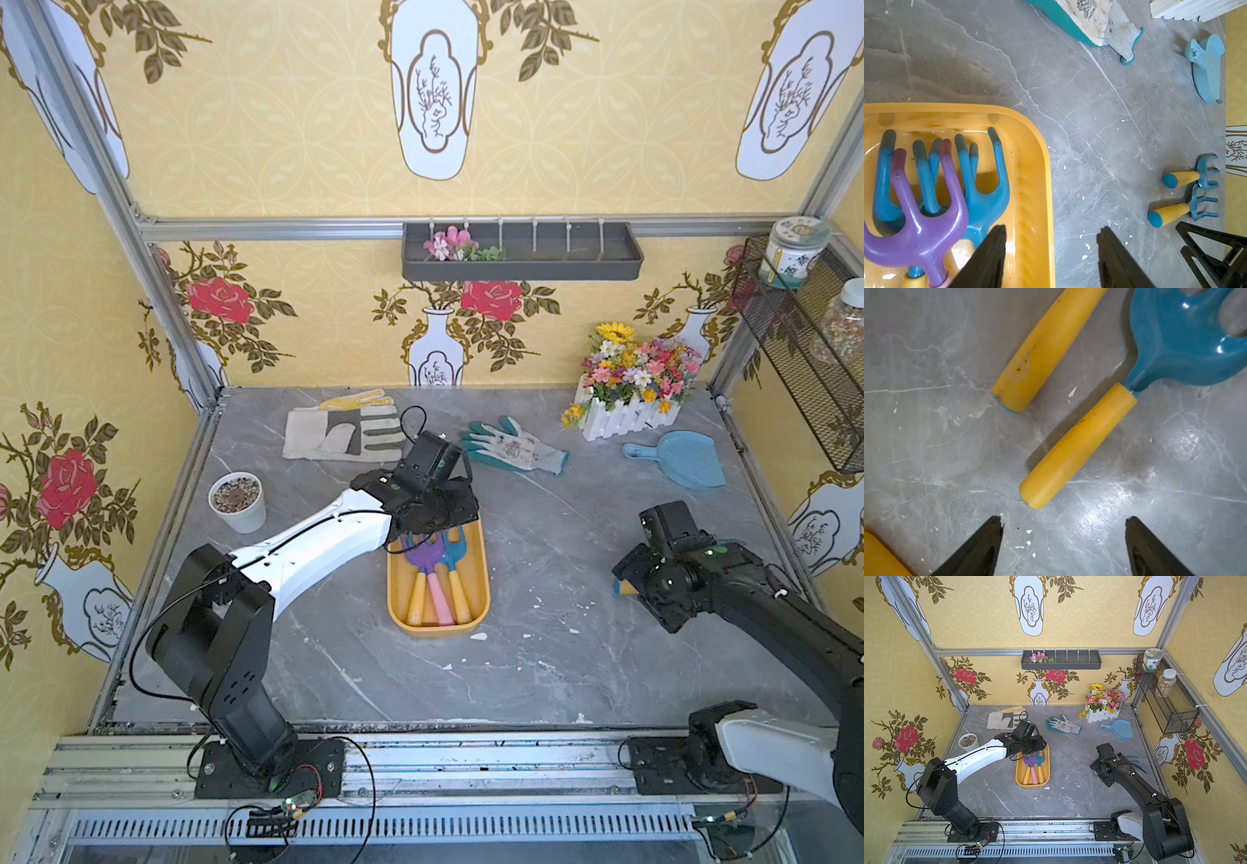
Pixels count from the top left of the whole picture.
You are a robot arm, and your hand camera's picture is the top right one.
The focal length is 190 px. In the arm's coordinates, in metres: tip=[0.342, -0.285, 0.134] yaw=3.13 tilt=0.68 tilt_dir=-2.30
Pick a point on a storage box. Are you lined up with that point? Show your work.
Storage box: pixel (1046, 171)
Where the gripper would land if it went straight down: (999, 187)
Gap right in the image ≈ 0.032 m
Gap up in the image ≈ 0.018 m
Image right, in the arm's axes = (cos(yaw), sin(yaw)) = (cos(3.13), sin(3.13)) = (-1.000, 0.012)
Image up, in the arm's axes = (-sin(yaw), cos(yaw)) = (-0.012, -1.000)
Move = gap right × image right + gap up × image up = 0.032 × (-1.000, 0.012) + 0.018 × (-0.012, -1.000) = (-0.032, -0.018) m
Target = tip + move = (0.342, -0.285) + (-0.032, -0.018) = (0.310, -0.303) m
Length of the move = √((-0.032)² + (-0.018)²) = 0.037 m
Lined up (within 0.02 m)? 0.037 ≥ 0.02, so no
